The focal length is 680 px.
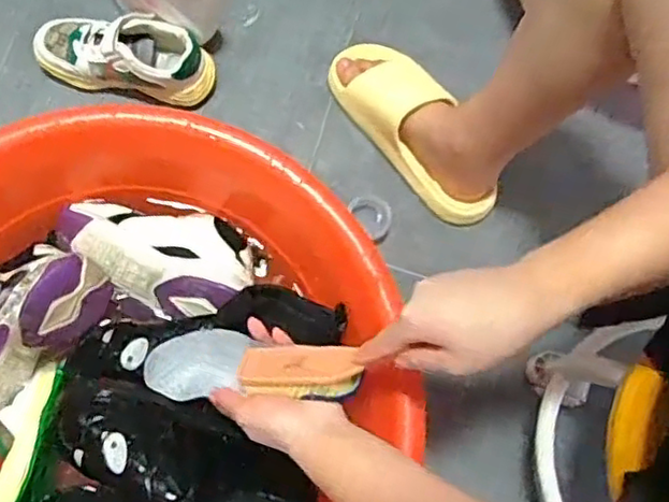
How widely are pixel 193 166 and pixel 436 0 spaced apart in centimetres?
41.7

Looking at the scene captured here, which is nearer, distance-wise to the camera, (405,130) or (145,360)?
(145,360)

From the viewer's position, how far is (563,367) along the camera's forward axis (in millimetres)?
696

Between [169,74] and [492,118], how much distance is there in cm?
34.4

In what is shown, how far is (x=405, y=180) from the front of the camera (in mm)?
821

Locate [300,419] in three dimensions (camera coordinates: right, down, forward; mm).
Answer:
(-29, 128, 532)

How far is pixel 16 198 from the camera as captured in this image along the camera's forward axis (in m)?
0.640

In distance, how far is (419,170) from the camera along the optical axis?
0.798 metres

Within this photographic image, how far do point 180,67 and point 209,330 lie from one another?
11.73 inches

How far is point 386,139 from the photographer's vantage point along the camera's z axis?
0.806 m

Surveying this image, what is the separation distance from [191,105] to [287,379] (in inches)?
14.77

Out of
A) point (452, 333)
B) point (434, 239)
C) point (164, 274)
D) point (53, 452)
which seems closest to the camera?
point (452, 333)

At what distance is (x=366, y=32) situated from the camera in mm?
857

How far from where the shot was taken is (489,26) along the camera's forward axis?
2.832ft

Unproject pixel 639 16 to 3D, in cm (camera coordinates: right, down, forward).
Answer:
(19.2, -15.2, 46.9)

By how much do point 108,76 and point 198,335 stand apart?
33.6 cm

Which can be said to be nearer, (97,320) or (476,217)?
(97,320)

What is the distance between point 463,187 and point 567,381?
0.731 feet

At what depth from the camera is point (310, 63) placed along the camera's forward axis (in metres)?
0.839

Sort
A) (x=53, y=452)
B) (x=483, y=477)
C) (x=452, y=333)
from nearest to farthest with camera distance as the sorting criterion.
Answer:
(x=452, y=333), (x=53, y=452), (x=483, y=477)

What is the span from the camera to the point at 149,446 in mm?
594

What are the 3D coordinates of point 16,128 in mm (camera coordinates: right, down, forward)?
(-294, -113, 581)

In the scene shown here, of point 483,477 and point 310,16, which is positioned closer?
point 483,477
